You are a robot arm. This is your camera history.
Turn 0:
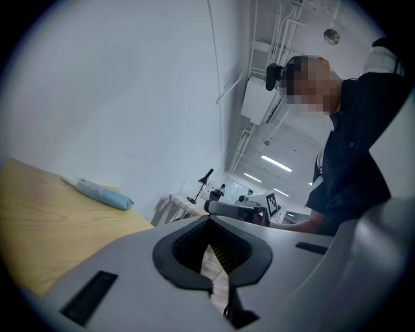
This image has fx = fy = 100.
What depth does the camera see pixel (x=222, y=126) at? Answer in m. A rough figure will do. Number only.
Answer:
1.9
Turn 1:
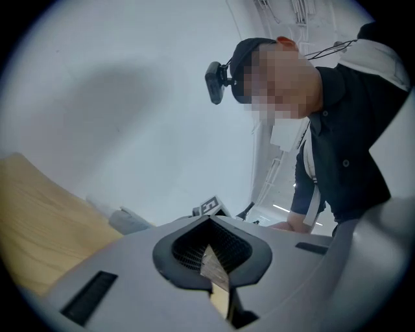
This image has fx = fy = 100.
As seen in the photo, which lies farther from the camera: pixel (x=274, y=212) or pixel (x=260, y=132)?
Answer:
pixel (x=274, y=212)
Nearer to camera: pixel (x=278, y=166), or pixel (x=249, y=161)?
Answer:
pixel (x=249, y=161)
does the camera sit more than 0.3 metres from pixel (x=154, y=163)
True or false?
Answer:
true
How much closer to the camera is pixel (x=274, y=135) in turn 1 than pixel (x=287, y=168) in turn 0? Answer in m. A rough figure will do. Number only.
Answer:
1.1
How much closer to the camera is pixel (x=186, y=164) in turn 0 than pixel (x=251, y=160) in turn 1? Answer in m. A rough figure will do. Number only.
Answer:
0.4
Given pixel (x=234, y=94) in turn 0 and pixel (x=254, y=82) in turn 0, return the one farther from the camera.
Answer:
pixel (x=234, y=94) in turn 0
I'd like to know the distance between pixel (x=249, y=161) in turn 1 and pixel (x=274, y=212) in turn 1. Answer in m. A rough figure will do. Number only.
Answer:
5.5
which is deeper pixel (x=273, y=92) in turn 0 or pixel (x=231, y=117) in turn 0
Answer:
pixel (x=231, y=117) in turn 0
